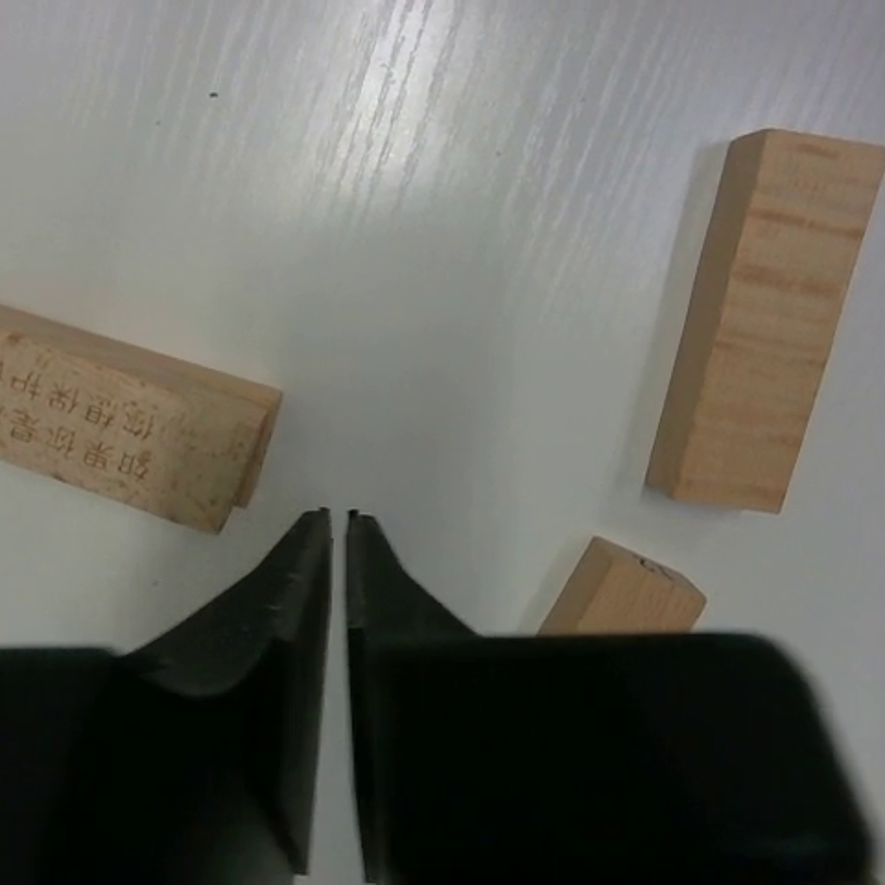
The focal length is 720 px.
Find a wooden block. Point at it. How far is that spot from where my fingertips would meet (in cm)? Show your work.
Where the fingertips would meet: pixel (335, 533), depth ≈ 14.9 cm
Wooden block: pixel (797, 192), depth ≈ 13.8 cm
Ahead = object depth - fingertip depth = 13.8 - 14.9 = -1.1 cm
Right of the fingertips ≈ 8.9 cm
Down from the fingertips ≈ -6.7 cm
Total distance = √(ahead² + right² + down²) = √((-1.1)² + 8.9² + (-6.7)²) = 11.2 cm
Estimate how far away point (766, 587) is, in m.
0.172
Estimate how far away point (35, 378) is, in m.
0.131
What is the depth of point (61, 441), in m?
0.134
